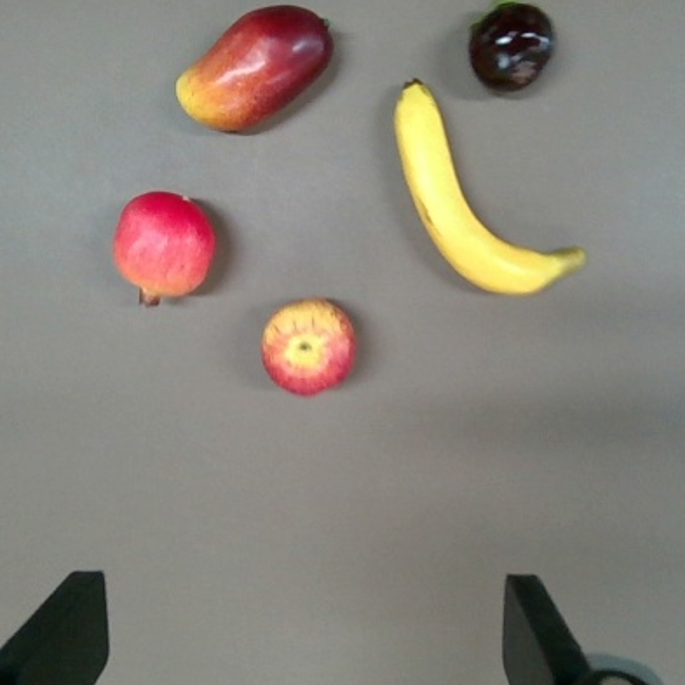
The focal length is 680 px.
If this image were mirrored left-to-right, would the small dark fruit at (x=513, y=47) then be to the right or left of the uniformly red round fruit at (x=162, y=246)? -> left
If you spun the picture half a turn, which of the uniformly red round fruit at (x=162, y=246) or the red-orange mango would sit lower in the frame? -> the red-orange mango
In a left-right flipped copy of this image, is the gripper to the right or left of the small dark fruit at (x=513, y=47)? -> right
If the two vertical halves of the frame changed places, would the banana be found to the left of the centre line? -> yes
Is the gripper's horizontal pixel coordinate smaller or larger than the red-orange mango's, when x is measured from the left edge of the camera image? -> larger
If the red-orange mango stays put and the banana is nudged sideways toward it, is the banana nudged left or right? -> left
